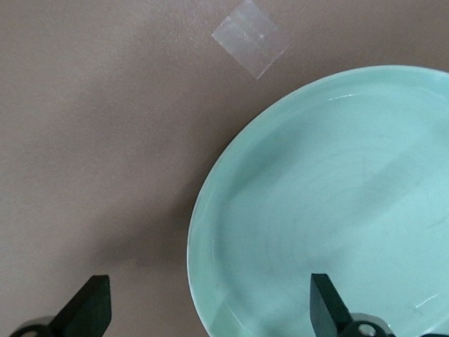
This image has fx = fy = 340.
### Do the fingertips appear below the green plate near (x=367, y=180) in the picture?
Yes.

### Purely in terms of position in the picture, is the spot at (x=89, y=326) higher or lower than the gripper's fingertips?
Lower.

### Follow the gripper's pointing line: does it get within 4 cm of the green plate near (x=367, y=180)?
No.

